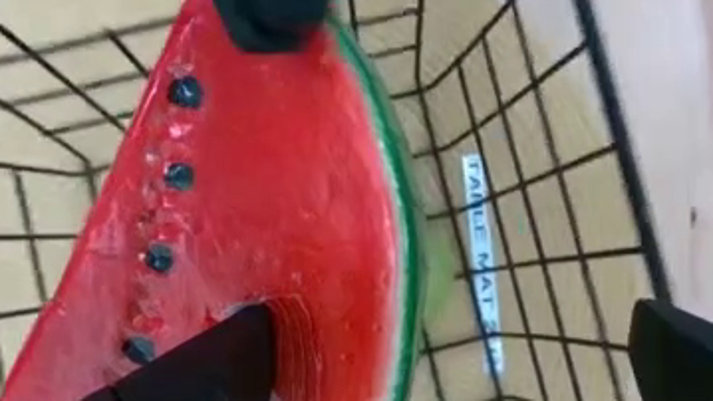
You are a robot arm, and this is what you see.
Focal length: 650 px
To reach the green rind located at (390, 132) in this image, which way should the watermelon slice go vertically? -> up
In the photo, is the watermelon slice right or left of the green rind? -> left
